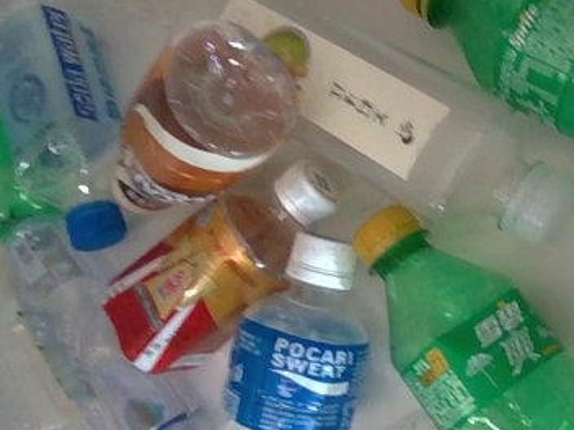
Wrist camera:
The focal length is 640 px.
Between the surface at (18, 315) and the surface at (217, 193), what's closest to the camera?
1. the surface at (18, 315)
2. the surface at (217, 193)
2

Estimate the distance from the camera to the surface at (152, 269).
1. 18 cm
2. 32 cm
2

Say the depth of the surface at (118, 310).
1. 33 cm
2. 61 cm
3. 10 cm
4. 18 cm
1

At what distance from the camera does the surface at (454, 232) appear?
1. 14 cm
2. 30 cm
2

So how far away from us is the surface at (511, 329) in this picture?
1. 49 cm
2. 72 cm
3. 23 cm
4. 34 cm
3

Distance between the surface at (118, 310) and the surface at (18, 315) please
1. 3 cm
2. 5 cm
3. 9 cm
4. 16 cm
3

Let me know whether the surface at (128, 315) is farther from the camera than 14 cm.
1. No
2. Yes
2

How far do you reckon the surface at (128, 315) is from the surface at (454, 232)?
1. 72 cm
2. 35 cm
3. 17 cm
3

